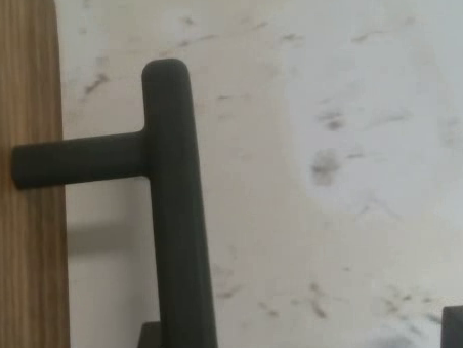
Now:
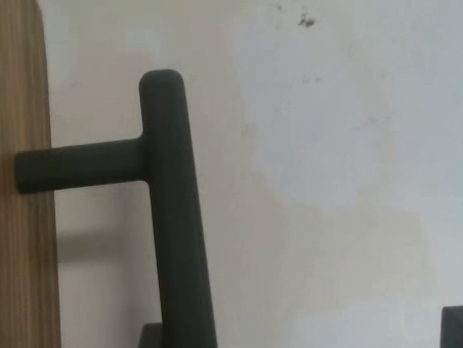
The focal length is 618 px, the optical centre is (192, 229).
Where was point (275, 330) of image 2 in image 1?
out of view
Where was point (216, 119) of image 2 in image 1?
out of view
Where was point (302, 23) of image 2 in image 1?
out of view
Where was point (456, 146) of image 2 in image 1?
out of view
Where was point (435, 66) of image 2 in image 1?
out of view
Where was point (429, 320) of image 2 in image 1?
out of view
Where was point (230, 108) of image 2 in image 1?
out of view
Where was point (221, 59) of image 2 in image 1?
out of view
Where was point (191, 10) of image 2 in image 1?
out of view
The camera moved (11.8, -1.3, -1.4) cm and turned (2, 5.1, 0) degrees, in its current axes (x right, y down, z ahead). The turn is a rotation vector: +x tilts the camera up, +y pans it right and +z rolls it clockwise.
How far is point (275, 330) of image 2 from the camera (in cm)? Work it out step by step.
Match in image 1: out of view, so can't triangulate
Depth by eye ≈ 24.5 cm
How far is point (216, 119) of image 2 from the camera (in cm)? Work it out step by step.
Match in image 1: out of view, so can't triangulate
Depth by eye ≈ 27.4 cm
